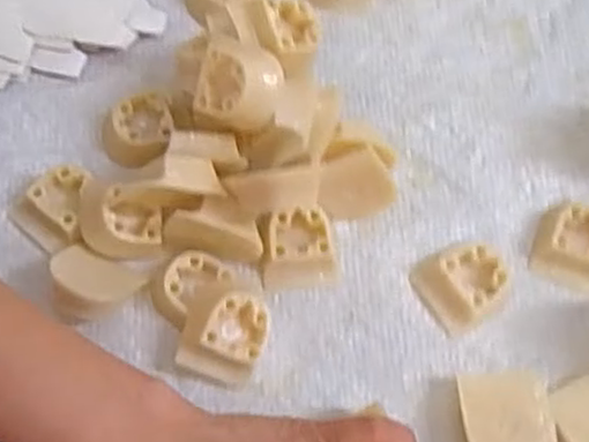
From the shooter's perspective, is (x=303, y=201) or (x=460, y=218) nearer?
(x=303, y=201)

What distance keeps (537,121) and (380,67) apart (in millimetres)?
89

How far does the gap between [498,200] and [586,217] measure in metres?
0.043

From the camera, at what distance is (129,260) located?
0.396 meters

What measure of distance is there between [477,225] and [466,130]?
2.09 inches

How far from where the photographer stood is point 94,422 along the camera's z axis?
1.025ft

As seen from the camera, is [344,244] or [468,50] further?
[468,50]

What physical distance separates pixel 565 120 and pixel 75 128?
0.862 feet

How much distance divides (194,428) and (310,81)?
166mm

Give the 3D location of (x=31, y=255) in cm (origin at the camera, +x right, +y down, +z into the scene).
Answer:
(-13.0, 1.7, 39.1)

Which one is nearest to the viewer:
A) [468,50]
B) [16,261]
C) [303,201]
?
[303,201]

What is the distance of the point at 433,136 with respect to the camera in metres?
0.436

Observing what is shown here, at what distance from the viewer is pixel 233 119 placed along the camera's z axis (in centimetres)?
36.3

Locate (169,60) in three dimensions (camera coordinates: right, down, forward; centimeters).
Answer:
(-6.8, -8.7, 43.1)

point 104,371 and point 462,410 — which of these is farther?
point 462,410

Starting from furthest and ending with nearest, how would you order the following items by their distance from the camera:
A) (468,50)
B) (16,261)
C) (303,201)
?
(468,50) > (16,261) > (303,201)

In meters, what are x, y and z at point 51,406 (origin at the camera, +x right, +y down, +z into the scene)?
(-0.095, 0.072, 0.310)

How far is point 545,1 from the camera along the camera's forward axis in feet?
1.559

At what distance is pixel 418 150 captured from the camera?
0.434 m

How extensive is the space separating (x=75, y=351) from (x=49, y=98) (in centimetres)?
16.2

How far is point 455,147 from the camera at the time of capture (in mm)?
435

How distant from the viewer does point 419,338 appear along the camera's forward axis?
0.399 m

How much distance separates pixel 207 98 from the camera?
0.368 metres
